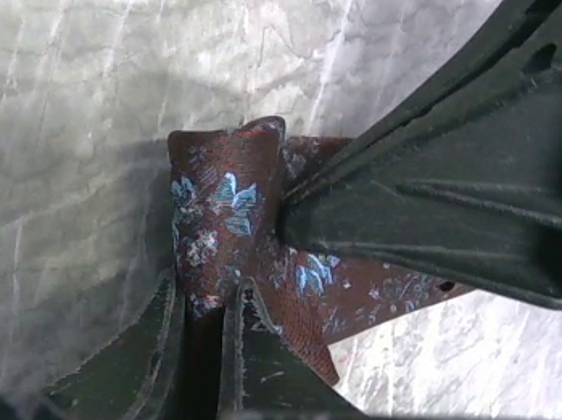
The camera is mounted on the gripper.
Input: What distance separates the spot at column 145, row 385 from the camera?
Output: 0.081 m
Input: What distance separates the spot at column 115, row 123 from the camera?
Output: 0.148 m
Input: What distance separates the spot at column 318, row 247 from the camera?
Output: 0.173 m
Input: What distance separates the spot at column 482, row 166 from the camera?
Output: 0.158 m
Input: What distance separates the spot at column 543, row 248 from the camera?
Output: 0.167 m
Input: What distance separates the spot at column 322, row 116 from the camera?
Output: 0.202 m
